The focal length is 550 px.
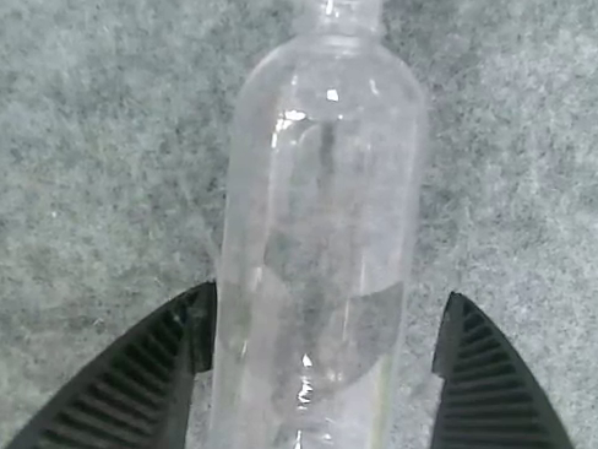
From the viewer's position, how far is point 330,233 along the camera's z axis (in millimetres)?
139

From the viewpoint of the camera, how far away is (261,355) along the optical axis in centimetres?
13.4

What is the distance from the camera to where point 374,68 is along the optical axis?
14.0cm

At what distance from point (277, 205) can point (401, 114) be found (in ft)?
0.128

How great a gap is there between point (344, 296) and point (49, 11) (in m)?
0.098

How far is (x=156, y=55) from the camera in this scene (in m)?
0.133

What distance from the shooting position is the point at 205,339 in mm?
117

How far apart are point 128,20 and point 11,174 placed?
1.80 inches

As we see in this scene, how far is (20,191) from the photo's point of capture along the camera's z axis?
12.8 centimetres

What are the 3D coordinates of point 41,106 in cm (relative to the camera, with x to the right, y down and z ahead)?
(-6.0, -2.8, 12.7)

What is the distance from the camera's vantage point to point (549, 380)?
0.586ft

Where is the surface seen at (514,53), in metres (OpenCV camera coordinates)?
(0.061, -0.048, 0.158)

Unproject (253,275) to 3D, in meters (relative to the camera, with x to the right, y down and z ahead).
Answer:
(-0.011, 0.012, 0.133)

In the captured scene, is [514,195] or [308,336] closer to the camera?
[308,336]

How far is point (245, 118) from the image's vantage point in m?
0.136

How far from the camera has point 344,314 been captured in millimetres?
139

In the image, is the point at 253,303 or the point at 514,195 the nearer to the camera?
the point at 253,303

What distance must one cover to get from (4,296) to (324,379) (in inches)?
3.14

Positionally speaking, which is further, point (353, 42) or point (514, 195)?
point (514, 195)

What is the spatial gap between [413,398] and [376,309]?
1.56 inches
